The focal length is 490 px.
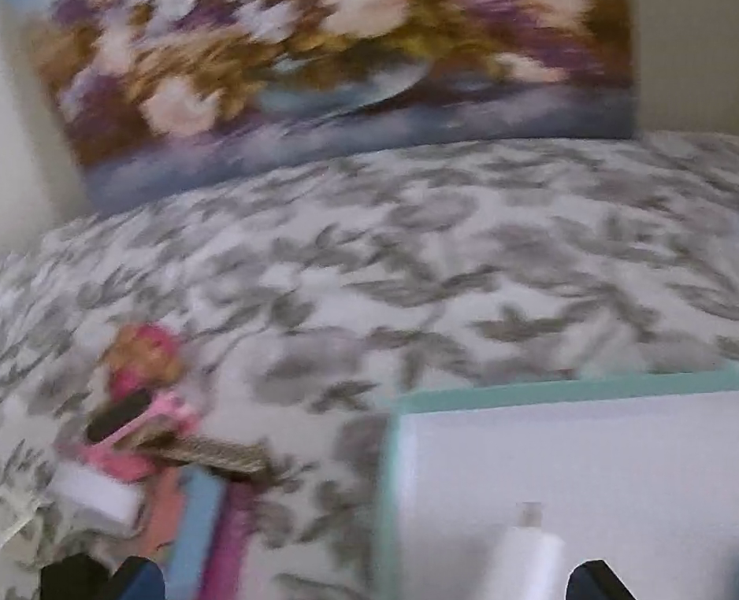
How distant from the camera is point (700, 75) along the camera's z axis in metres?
0.433

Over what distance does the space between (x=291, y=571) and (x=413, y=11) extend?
17.58 inches

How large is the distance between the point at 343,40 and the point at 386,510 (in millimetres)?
403

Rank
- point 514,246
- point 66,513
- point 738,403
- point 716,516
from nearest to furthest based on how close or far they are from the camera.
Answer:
point 716,516 → point 738,403 → point 66,513 → point 514,246

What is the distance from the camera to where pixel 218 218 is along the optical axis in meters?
0.445

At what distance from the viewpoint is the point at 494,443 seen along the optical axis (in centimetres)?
22.4

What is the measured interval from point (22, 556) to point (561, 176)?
0.503 m

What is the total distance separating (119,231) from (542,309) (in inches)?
17.40

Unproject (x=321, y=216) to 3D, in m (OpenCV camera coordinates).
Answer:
(-0.039, -0.071, 0.403)

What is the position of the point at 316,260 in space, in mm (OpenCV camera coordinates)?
(-39, -30, 360)

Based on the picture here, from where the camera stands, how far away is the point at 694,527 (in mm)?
170

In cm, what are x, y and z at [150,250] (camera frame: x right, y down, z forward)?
(-20.9, -5.7, 43.8)

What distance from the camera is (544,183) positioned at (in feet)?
1.262

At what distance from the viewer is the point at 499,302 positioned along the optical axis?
29.6 centimetres

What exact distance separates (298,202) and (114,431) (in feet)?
0.872

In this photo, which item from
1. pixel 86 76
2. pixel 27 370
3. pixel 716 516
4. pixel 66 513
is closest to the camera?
pixel 716 516

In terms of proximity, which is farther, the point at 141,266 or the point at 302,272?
the point at 141,266

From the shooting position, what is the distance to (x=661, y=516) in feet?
0.587

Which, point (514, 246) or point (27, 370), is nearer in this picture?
point (514, 246)

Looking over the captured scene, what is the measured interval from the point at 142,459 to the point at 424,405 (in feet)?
0.531

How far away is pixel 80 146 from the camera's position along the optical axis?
47.8 cm

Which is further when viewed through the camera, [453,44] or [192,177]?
[192,177]

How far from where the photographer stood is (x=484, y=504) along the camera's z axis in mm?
204
